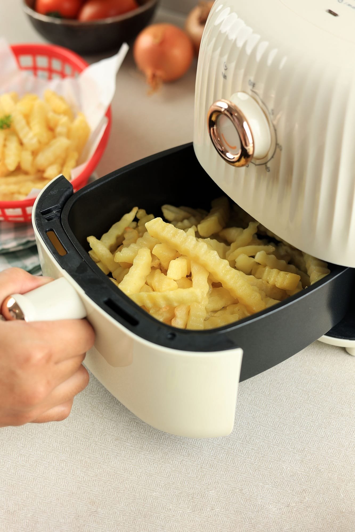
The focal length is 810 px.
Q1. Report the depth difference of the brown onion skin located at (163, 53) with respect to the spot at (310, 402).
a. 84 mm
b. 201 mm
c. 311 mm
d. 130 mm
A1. c

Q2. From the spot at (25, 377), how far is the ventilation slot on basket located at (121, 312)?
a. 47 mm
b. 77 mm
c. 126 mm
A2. b

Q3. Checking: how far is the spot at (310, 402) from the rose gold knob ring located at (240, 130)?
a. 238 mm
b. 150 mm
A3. a

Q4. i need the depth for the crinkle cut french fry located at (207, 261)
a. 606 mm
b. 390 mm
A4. a

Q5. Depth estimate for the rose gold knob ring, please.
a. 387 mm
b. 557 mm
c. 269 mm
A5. b

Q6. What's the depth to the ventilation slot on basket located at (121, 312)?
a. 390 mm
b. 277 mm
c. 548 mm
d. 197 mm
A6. c

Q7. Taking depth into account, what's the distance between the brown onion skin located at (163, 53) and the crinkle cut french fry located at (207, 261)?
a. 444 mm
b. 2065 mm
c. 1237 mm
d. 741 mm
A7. a

